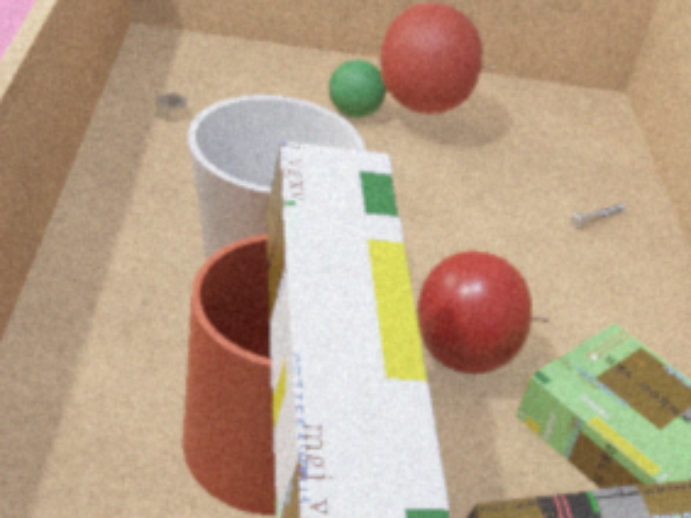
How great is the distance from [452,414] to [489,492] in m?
0.047

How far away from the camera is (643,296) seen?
0.582 metres

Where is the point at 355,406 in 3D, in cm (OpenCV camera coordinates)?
(0.3, 4.7, 32.2)

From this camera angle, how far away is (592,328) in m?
0.554

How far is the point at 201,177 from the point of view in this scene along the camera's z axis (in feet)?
1.609

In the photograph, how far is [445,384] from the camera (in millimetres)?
505

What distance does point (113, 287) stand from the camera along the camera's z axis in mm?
528

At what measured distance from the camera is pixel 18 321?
19.69 inches

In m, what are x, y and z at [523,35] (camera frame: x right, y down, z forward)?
(0.135, -0.169, 0.750)

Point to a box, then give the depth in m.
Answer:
(628, 416), 0.462 m

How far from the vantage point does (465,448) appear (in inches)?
18.68

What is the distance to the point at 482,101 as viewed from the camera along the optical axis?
0.736 metres
